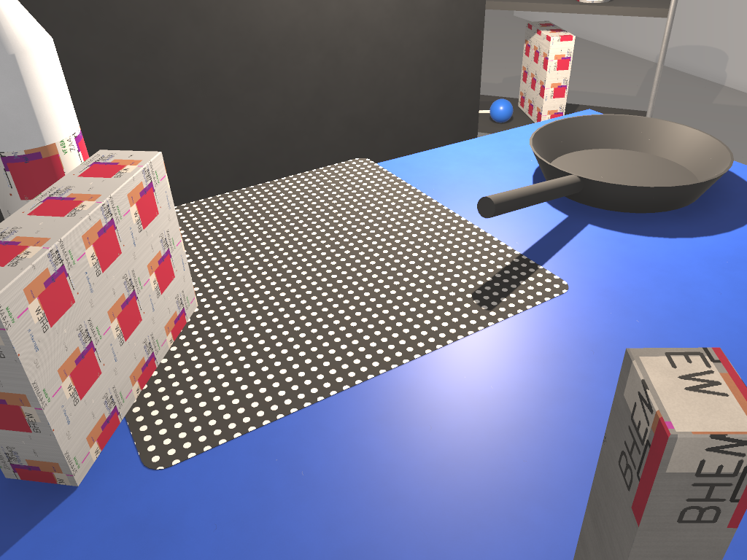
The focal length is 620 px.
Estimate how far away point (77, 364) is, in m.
0.415
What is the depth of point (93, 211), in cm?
42.3
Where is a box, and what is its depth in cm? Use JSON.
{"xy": [86, 310], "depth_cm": 42.1}
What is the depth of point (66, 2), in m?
0.861
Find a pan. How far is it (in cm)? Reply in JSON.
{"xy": [618, 161], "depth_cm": 83.9}
